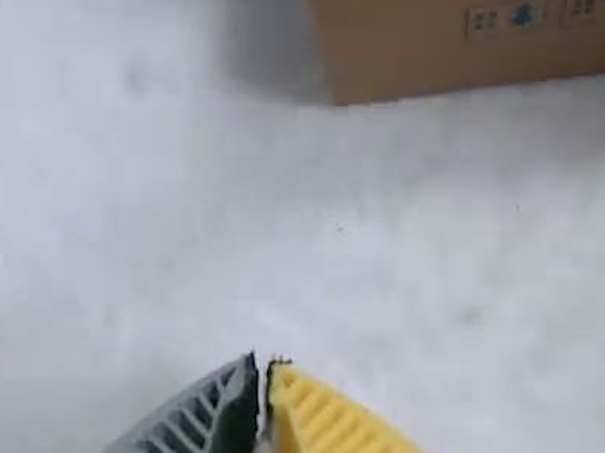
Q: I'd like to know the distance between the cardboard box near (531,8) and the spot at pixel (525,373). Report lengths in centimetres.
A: Around 8.2 cm.
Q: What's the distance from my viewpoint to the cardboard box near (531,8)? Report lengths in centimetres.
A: Around 15.8 cm.
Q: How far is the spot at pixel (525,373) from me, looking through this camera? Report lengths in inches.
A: Around 6.2 in.
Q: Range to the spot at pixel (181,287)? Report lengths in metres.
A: Around 0.188 m.
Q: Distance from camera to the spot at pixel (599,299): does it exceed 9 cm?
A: Yes.
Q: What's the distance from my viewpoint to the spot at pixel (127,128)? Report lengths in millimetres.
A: Around 216 mm.
